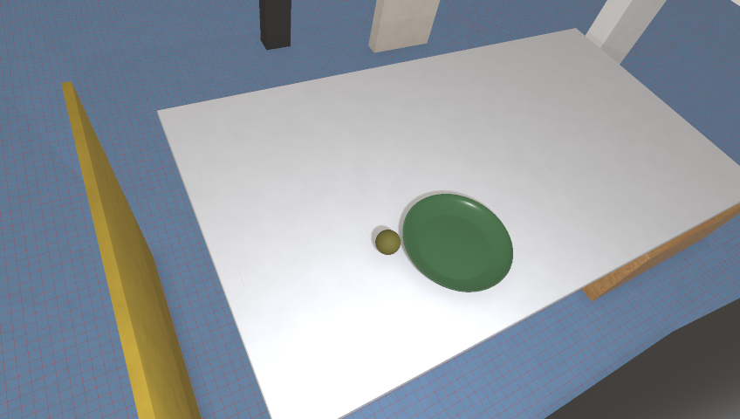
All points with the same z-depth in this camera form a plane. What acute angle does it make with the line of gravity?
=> 53 deg
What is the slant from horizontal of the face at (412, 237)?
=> 25 deg
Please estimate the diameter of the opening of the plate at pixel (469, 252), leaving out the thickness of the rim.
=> 26.0cm
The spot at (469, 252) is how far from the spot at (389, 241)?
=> 20.9cm
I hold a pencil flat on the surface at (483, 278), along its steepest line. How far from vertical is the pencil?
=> 65 deg
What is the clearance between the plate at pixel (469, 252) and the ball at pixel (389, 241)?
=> 0.7cm
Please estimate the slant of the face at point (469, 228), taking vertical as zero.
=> 90 deg
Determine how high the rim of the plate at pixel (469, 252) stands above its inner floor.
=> 2.9cm
